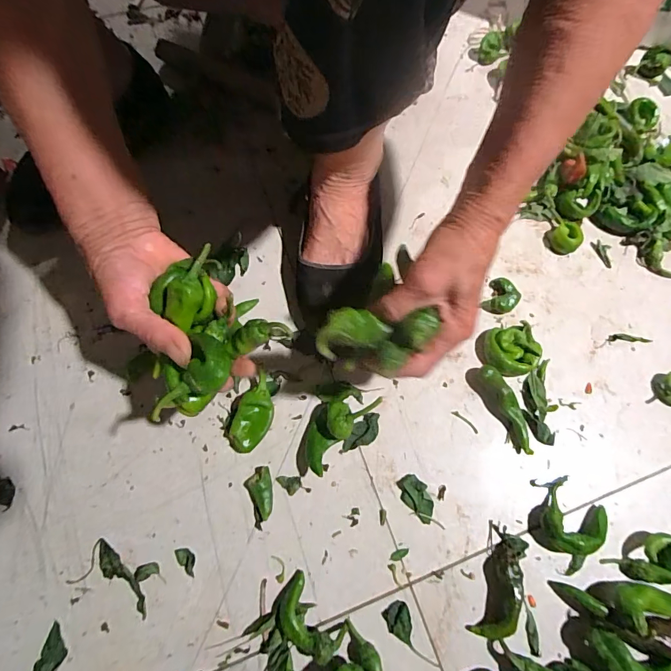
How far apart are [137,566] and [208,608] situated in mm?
72

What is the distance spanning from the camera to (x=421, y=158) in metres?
0.520

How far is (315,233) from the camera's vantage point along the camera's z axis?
408mm

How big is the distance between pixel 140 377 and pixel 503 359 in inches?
14.37

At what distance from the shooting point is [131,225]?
30.9 cm

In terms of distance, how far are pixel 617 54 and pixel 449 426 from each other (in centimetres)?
31.6

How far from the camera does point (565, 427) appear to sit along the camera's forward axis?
40.3 centimetres

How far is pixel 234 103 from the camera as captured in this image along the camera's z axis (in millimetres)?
523

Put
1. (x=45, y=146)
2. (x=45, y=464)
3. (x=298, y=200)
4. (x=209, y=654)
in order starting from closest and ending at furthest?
1. (x=45, y=146)
2. (x=209, y=654)
3. (x=45, y=464)
4. (x=298, y=200)

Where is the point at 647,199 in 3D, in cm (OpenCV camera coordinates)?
(37.2, -16.2, 48.1)

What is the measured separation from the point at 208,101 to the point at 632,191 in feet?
1.758

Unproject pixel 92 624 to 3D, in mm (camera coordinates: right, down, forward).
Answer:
(-204, 242, 339)

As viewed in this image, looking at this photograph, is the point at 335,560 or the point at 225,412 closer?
the point at 335,560

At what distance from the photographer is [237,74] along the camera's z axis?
0.527 meters

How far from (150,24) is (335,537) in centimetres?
72.4

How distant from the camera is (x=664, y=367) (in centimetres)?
42.8

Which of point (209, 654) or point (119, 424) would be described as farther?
point (119, 424)

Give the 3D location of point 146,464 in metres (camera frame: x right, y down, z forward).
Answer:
(-0.178, 0.122, 0.381)

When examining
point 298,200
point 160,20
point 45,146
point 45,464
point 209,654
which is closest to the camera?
point 45,146

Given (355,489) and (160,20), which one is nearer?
(355,489)

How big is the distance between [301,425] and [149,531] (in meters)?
0.163

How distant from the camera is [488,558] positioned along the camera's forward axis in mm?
362

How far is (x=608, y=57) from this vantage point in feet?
0.884
